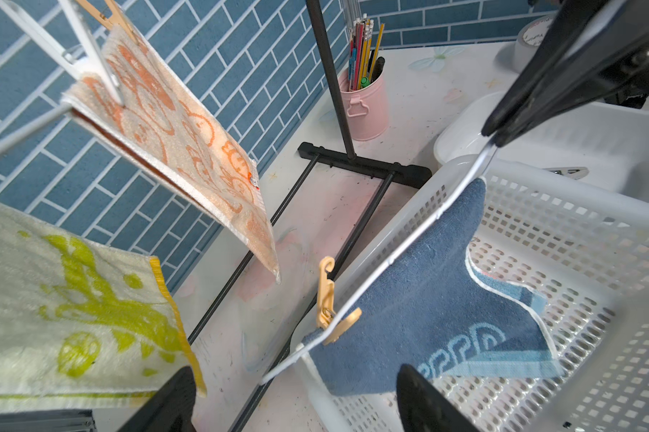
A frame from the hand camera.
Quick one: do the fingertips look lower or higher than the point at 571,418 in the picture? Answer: Higher.
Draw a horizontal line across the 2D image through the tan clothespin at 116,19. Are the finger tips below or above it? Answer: Below.
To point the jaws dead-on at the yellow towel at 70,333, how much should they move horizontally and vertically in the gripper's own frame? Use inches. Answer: Left by 7.4 inches, down by 2.9 inches.
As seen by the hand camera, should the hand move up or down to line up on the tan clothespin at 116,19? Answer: Up.
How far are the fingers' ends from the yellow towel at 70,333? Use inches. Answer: 8.6 inches.
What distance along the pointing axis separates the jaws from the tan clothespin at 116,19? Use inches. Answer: 9.8 inches.
